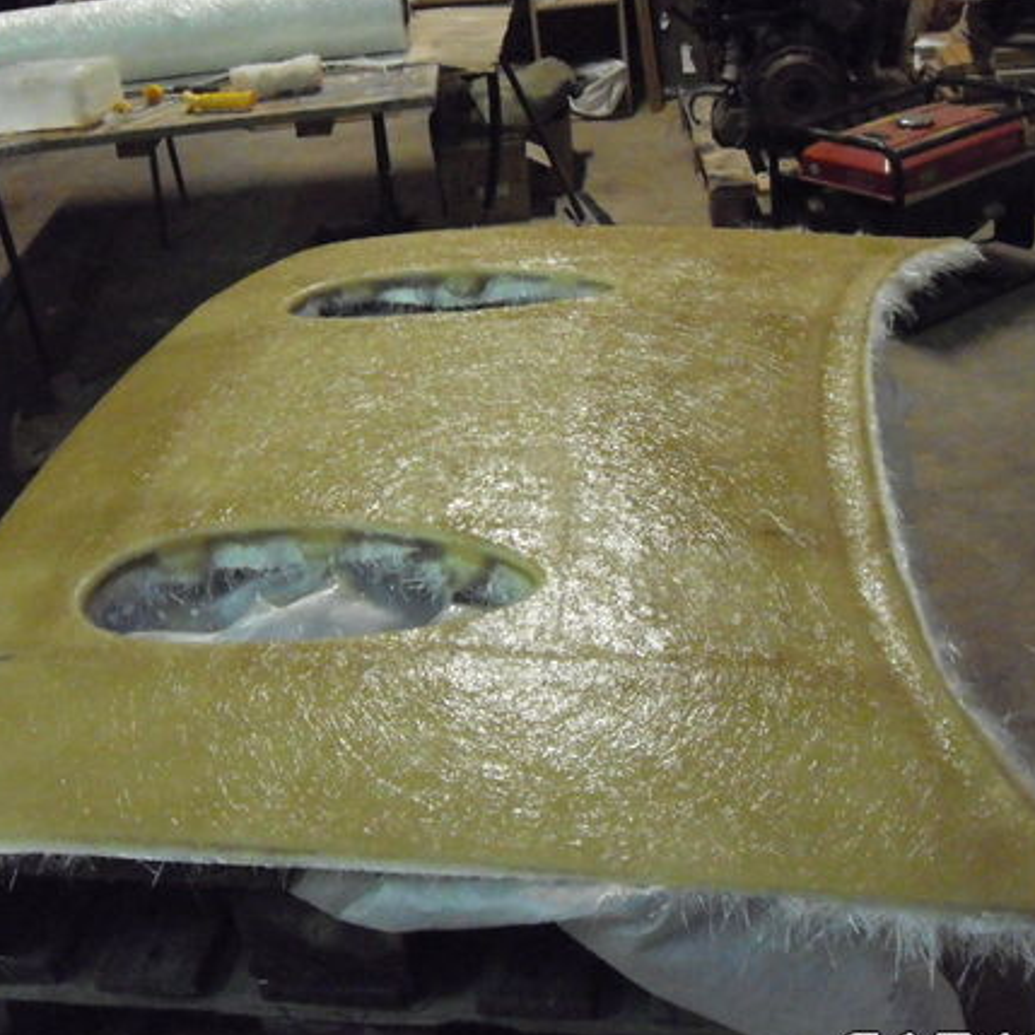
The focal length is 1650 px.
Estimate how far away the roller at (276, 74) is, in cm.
376.3
